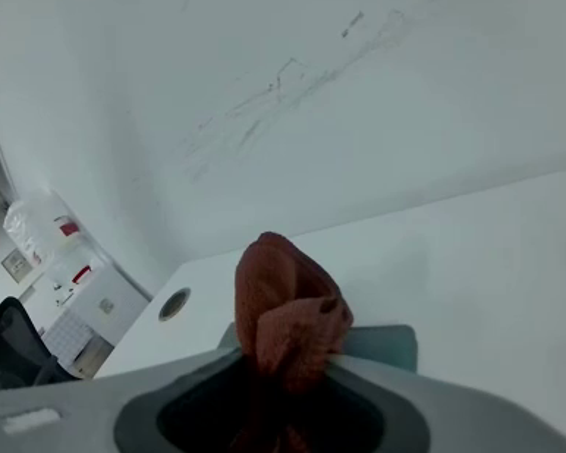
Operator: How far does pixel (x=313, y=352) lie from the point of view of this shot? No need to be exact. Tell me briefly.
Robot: Pixel (x=313, y=352) has a depth from the camera of 8 cm.
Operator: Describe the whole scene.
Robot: A gripper at the bottom of the view has a bunched reddish-brown cloth between its jaws, above a white table with a flat grey-green item on it. Behind the table is a white wall with dark scuff marks. On the left are a round hole or fitting in the tabletop, part of a black chair and some white boxes or bags.
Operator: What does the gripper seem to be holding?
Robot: A reddish-brown cloth
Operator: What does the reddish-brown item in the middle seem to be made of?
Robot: Soft fabric, like towelling
